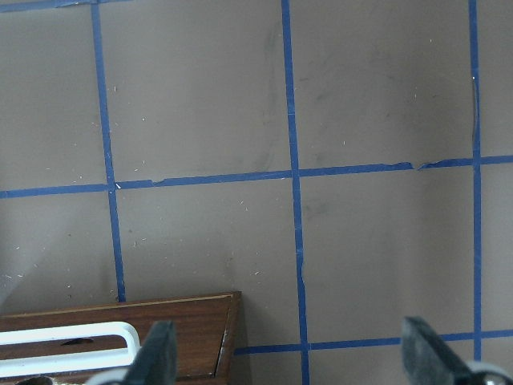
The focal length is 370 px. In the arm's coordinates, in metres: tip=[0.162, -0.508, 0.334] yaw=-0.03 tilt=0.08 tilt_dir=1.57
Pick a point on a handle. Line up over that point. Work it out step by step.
Handle: at (111, 357)
Going straight down, the gripper lands at: (270, 230)
Gap right in the image ~ -0.163 m
Gap up in the image ~ -0.108 m
Image right, in the arm's axes = (cos(yaw), sin(yaw)) = (cos(-0.03), sin(-0.03)) = (1.000, -0.030)
Image up, in the arm's axes = (-sin(yaw), cos(yaw)) = (0.030, 1.000)
Move = gap right * image right + gap up * image up = -0.163 * (1.000, -0.030) + (-0.108) * (0.030, 1.000) = (-0.166, -0.103) m
Target = tip + move = (0.162, -0.508) + (-0.166, -0.103) = (-0.004, -0.611) m
Distance to move = sqrt((-0.166)**2 + (-0.103)**2) = 0.195 m
Lined up already (within 0.02 m)? 0.195 >= 0.02, so no
